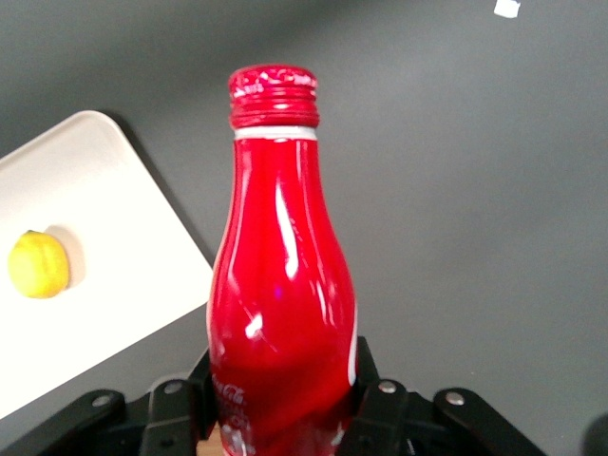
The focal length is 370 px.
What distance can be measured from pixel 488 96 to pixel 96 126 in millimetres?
475

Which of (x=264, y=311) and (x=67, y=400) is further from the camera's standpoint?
(x=67, y=400)

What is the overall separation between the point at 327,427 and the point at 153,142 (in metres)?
0.413

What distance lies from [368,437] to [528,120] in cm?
49.3

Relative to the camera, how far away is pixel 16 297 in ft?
1.503

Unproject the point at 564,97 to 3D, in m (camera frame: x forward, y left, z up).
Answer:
(0.452, -0.319, 0.163)

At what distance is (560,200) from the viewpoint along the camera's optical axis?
0.475 m

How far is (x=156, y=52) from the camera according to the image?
420 mm

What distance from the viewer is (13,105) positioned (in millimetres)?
422

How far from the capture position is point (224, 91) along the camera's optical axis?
0.432 meters

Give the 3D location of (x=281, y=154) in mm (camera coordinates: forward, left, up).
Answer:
(102, 7, 21)

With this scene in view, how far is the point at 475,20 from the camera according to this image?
430mm

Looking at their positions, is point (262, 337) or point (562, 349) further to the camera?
point (562, 349)

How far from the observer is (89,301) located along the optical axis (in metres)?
0.462

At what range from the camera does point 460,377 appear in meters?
0.514

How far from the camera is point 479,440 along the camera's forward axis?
0.269ft

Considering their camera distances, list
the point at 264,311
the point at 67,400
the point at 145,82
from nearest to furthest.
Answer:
the point at 264,311 → the point at 145,82 → the point at 67,400

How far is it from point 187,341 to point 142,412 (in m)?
0.413

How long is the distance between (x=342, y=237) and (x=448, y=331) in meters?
0.199

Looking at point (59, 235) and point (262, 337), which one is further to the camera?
point (59, 235)

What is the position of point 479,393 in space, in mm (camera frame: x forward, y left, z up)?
(520, -245, -237)

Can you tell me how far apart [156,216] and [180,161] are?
74mm

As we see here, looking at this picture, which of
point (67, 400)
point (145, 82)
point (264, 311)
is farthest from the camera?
point (67, 400)
